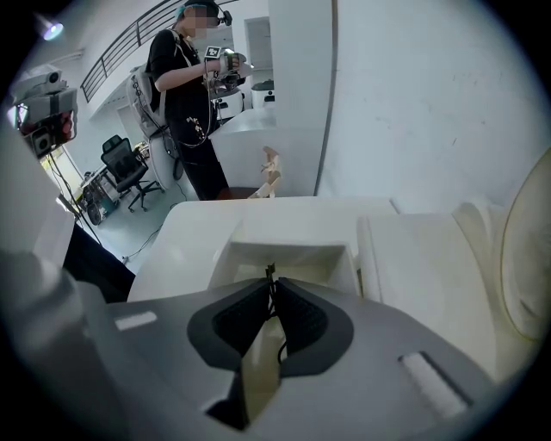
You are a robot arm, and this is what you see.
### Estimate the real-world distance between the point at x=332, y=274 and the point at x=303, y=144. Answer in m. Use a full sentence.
The straight-line distance between the point at x=332, y=274 and the point at x=303, y=144 is 0.68 m.

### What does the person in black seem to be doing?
Holding and operating a handheld device.

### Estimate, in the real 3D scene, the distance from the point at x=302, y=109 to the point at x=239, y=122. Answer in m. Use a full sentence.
The distance of the point at x=302, y=109 from the point at x=239, y=122 is about 0.44 m.

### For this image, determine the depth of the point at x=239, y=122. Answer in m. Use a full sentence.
The point at x=239, y=122 appears at a camera distance of 0.72 m.

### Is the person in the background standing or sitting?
Standing.

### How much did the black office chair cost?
The photo can't show what the chair cost.

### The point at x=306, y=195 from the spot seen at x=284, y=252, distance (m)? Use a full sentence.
A string stretched from the point at x=306, y=195 to the spot seen at x=284, y=252 would measure 0.84 m.

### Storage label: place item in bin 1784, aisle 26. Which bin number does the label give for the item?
Bin 1784.

